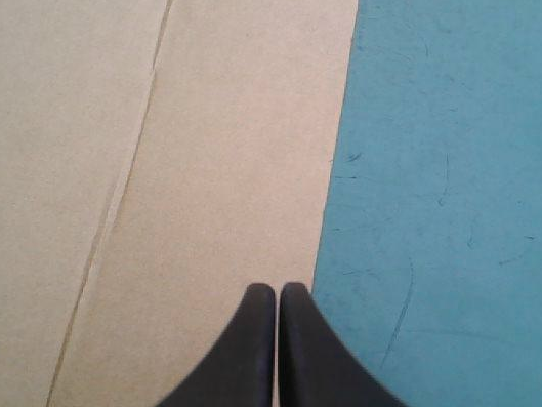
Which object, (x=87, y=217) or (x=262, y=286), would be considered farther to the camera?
(x=87, y=217)

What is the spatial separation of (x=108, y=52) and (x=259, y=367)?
8.81 inches

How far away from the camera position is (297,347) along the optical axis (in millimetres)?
90

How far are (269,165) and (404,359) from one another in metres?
0.104

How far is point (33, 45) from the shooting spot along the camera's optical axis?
0.265m

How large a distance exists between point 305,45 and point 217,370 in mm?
218

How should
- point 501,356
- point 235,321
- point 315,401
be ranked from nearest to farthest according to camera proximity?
point 315,401, point 235,321, point 501,356

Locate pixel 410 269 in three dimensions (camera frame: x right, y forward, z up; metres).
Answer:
(0.063, 0.230, -0.029)

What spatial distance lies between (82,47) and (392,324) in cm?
20.6

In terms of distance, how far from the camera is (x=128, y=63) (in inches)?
10.25

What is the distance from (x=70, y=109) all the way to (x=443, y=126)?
18.7 centimetres

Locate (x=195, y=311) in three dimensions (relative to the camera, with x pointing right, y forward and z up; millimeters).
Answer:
(-32, 218, -46)

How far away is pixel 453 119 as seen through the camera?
254 millimetres

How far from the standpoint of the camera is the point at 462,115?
25.5cm

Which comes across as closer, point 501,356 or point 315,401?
point 315,401

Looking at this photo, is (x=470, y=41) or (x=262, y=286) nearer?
(x=262, y=286)

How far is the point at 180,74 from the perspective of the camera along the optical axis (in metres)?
0.259

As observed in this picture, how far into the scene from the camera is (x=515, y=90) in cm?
25.8

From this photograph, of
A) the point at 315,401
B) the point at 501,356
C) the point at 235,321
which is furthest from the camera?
the point at 501,356

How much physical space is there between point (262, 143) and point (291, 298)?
0.147 metres

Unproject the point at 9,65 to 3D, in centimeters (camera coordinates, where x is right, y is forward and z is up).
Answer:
(-13.5, 26.1, 7.2)

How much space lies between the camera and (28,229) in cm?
23.1

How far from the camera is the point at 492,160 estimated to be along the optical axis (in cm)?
24.7
